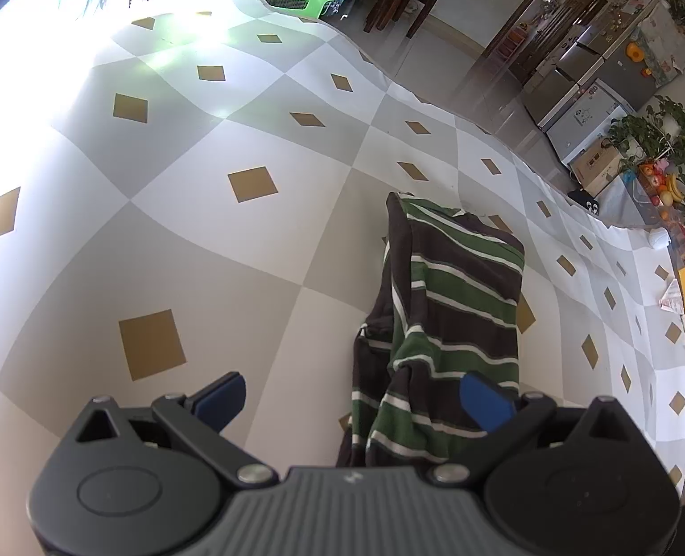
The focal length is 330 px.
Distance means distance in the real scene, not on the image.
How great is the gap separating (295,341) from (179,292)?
97mm

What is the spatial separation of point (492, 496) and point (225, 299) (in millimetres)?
230

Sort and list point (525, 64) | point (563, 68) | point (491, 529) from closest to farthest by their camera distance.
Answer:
point (491, 529) → point (563, 68) → point (525, 64)

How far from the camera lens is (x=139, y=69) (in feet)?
0.99

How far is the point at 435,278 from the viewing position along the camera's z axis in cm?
28.7

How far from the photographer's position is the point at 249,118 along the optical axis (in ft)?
1.26

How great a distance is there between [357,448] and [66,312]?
8.68 inches

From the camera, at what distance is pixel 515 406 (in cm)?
8.6

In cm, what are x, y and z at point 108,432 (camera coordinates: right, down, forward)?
(-7.1, 4.5, 7.4)

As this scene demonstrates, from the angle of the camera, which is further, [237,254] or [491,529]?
[237,254]

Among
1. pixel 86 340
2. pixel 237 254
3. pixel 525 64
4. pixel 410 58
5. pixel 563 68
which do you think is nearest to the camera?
pixel 86 340

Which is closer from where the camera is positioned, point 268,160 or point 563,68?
point 268,160

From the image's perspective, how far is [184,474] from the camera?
0.06 meters

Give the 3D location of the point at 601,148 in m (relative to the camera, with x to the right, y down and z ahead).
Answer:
(1.621, -0.862, 1.512)

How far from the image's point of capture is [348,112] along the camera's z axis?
1.711 ft

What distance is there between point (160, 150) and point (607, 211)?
2133 millimetres

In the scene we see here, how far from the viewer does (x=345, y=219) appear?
33.3cm

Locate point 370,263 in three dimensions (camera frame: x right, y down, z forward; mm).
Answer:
(26, -14, 314)

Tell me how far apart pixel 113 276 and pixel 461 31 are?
4643 mm

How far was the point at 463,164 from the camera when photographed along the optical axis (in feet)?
1.86

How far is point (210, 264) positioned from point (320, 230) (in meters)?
0.11

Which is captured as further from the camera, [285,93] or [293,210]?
[285,93]

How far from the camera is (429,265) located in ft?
0.95
